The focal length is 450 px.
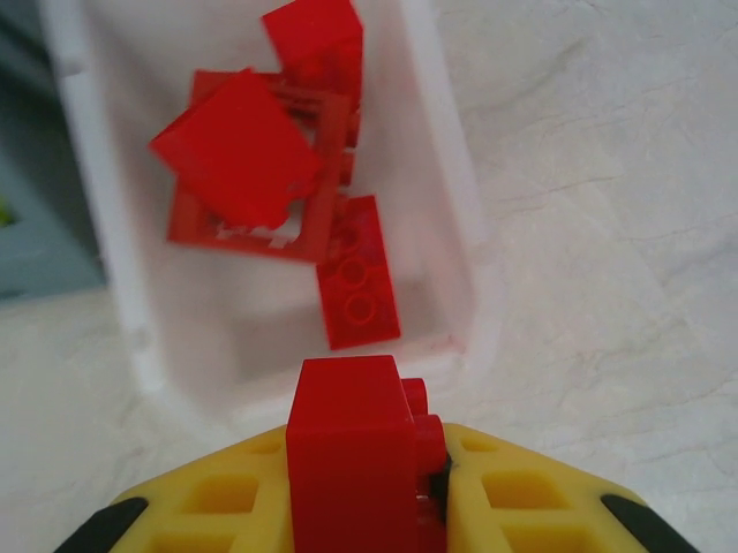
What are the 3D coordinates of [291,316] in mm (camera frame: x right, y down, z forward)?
(-35, 18, 219)

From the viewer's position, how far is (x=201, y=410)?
16.1cm

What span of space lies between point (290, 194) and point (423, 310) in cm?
10.1

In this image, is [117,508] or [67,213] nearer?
[117,508]

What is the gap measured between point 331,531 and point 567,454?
19.9cm

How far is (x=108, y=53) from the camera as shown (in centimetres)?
15.2

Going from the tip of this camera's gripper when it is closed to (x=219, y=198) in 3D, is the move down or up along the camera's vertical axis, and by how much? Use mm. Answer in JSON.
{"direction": "up", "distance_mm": 61}

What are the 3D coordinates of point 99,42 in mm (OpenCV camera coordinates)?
(-87, -78, 148)

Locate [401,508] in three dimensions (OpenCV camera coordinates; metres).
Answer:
(0.006, 0.034, 0.066)

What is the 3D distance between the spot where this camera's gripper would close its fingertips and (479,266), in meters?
0.07

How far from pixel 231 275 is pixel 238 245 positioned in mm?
61

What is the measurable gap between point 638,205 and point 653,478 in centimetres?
13.8

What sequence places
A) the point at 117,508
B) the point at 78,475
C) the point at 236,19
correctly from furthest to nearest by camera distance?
1. the point at 78,475
2. the point at 236,19
3. the point at 117,508

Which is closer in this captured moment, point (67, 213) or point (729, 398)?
point (67, 213)

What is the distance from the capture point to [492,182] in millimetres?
224

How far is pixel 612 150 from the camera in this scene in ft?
0.74

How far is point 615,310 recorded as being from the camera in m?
0.23

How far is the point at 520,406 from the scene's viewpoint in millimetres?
225

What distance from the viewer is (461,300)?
6.35 inches

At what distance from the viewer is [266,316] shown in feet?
0.72

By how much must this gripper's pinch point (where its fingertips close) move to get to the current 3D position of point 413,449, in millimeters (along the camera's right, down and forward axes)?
(6, -11, -29)

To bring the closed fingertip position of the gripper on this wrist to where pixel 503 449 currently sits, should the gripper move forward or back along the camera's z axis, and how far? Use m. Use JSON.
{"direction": "back", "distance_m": 0.017}

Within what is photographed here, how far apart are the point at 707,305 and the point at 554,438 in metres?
0.10

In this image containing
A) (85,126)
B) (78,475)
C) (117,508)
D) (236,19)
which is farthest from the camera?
(78,475)

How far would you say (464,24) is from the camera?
0.22 m

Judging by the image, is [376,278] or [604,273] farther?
[604,273]

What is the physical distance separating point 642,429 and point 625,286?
0.07 metres
